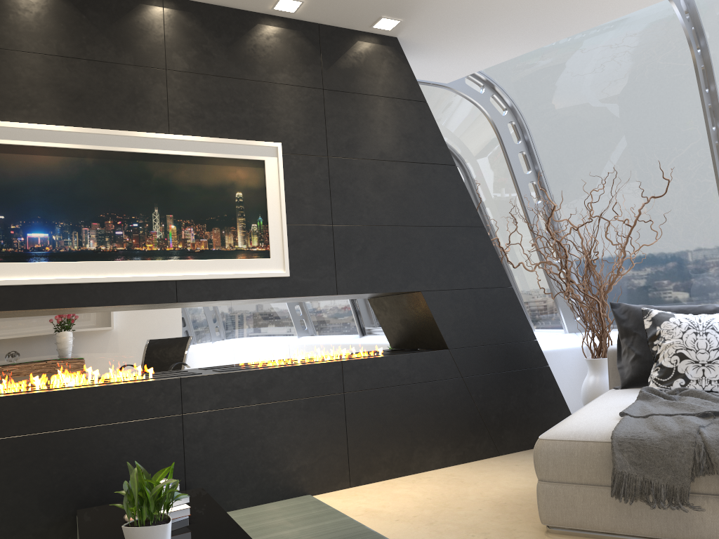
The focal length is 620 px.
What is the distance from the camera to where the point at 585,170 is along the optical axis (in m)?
5.68

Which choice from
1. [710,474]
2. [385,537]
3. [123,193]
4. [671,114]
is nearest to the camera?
[710,474]

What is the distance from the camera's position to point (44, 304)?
307 cm

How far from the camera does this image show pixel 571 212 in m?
5.88

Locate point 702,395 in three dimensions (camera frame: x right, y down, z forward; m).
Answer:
(1.66, 0.61, 3.01)

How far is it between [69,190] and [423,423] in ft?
8.21

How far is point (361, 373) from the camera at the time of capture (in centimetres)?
385

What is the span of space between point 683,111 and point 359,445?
3743 mm

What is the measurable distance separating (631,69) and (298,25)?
2.92 m

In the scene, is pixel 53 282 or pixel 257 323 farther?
pixel 257 323

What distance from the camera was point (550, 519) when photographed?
8.95 ft

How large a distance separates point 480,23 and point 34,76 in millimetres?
2719

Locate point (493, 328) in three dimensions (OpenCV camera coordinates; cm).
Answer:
(94, 42, 438)

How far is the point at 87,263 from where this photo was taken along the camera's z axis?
10.4 feet

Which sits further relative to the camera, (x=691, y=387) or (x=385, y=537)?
(x=691, y=387)

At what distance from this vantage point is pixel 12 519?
2.91 meters

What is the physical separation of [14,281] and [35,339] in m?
0.50

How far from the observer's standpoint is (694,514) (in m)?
2.43

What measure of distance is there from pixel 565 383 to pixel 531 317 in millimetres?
679

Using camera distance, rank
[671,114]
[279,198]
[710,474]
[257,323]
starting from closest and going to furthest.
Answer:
[710,474] < [279,198] < [257,323] < [671,114]

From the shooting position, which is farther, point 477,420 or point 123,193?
point 477,420

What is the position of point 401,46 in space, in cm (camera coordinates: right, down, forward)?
(30, -158, 440)

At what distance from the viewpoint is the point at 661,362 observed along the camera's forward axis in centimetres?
362
